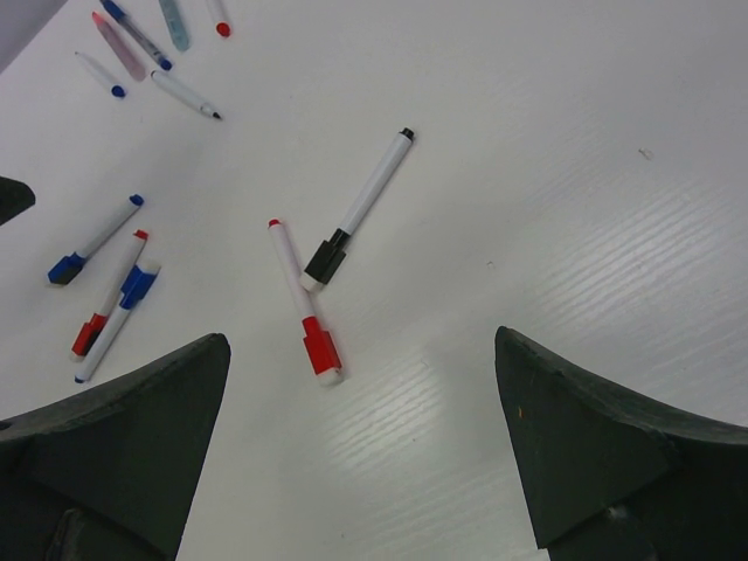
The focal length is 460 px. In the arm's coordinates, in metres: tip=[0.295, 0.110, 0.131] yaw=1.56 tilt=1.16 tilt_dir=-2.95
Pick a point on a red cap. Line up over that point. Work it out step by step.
Red cap: at (318, 341)
Spot straight below the gripper: (454, 364)
Gap right in the image ≈ -0.075 m
Gap up in the image ≈ 0.014 m
Image right, in the arm's axes = (cos(yaw), sin(yaw)) = (cos(1.56), sin(1.56)) = (0.011, 1.000)
Image up, in the arm's axes = (-sin(yaw), cos(yaw)) = (-1.000, 0.011)
Move = gap right × image right + gap up × image up = -0.075 × (0.011, 1.000) + 0.014 × (-1.000, 0.011) = (-0.015, -0.075) m
Target = tip + move = (0.295, 0.110) + (-0.015, -0.075) = (0.280, 0.035) m
Length of the move = √((-0.015)² + (-0.075)²) = 0.076 m
Lined up to begin with (within 0.02 m)? 0.076 ≥ 0.02, so no
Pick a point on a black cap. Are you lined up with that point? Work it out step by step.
Black cap: at (329, 257)
Spot straight below the gripper: (454, 364)
Gap right in the image ≈ -0.067 m
Gap up in the image ≈ 0.063 m
Image right, in the arm's axes = (cos(yaw), sin(yaw)) = (cos(1.56), sin(1.56)) = (0.011, 1.000)
Image up, in the arm's axes = (-sin(yaw), cos(yaw)) = (-1.000, 0.011)
Move = gap right × image right + gap up × image up = -0.067 × (0.011, 1.000) + 0.063 × (-1.000, 0.011) = (-0.064, -0.066) m
Target = tip + move = (0.295, 0.110) + (-0.064, -0.066) = (0.231, 0.044) m
Length of the move = √((-0.064)² + (-0.066)²) = 0.092 m
Lined up (within 0.02 m)? 0.092 ≥ 0.02, so no
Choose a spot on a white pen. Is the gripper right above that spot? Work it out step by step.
White pen: at (175, 88)
Spot straight below the gripper: (454, 364)
Gap right in the image ≈ -0.204 m
Gap up in the image ≈ 0.220 m
Image right, in the arm's axes = (cos(yaw), sin(yaw)) = (cos(1.56), sin(1.56)) = (0.011, 1.000)
Image up, in the arm's axes = (-sin(yaw), cos(yaw)) = (-1.000, 0.011)
Move = gap right × image right + gap up × image up = -0.204 × (0.011, 1.000) + 0.220 × (-1.000, 0.011) = (-0.222, -0.202) m
Target = tip + move = (0.295, 0.110) + (-0.222, -0.202) = (0.073, -0.092) m
Length of the move = √((-0.222)² + (-0.202)²) = 0.300 m
Lined up (within 0.02 m)? 0.300 ≥ 0.02, so no
